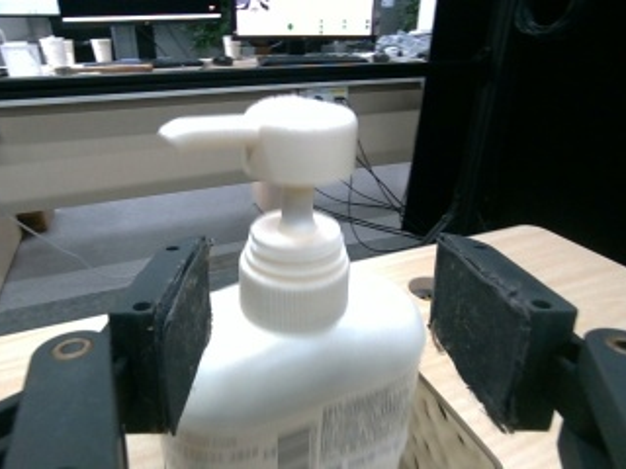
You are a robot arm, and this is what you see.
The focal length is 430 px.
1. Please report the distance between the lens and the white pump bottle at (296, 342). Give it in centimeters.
13.7 cm
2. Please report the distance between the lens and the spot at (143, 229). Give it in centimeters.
196.9 cm
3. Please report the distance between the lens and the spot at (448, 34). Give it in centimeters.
123.7 cm
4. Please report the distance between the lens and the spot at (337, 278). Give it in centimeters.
13.8 cm
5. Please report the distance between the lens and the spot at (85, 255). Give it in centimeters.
174.3 cm
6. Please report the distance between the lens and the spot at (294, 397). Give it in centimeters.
13.3 cm
